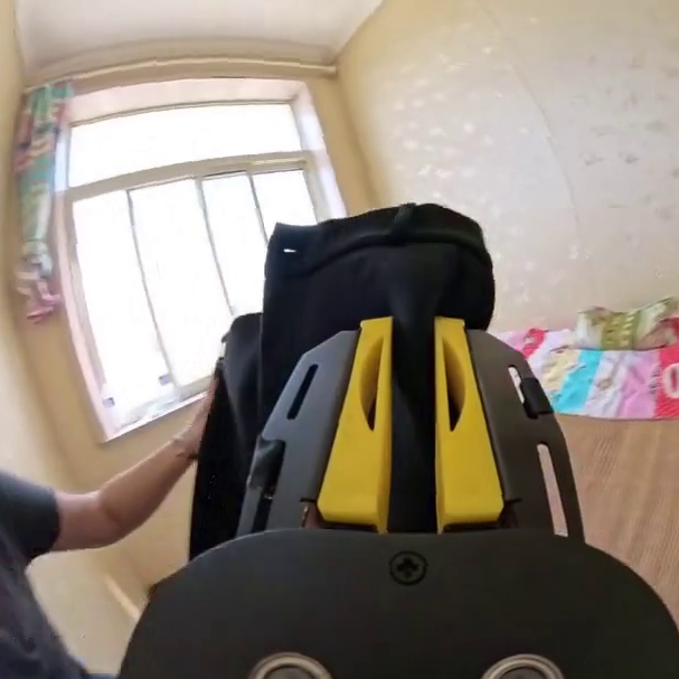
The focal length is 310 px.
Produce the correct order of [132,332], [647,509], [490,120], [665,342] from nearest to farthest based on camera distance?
[647,509], [665,342], [490,120], [132,332]

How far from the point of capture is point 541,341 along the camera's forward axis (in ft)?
5.982

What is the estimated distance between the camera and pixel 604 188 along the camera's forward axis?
4.162 feet

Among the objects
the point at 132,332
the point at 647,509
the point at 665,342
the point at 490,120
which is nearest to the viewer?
the point at 647,509

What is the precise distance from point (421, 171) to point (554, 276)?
1.393 meters

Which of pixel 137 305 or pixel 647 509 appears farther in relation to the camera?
pixel 137 305

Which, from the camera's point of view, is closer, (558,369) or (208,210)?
(558,369)

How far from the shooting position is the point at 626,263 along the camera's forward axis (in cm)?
132.9

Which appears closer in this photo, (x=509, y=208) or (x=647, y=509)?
(x=647, y=509)

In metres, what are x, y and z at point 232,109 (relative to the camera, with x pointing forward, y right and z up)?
(2.654, -1.200, 2.286)

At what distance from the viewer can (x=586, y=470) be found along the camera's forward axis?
799 mm

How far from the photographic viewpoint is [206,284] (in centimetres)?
260.4

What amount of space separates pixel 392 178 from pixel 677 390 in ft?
8.829

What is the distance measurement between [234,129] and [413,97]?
175.7 cm

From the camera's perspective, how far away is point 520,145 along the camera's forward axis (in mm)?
1591

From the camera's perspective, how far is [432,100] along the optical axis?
1966 millimetres

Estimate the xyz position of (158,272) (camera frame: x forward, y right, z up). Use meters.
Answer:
(2.413, -1.527, 0.532)

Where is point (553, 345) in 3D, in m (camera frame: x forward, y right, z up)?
(1.709, 1.357, -0.045)

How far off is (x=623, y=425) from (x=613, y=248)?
118.0 centimetres

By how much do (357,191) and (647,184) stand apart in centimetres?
245.4

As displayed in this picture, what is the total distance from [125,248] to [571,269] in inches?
132.32

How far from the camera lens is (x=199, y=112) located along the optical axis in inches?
98.61

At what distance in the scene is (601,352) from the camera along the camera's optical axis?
53.17 inches
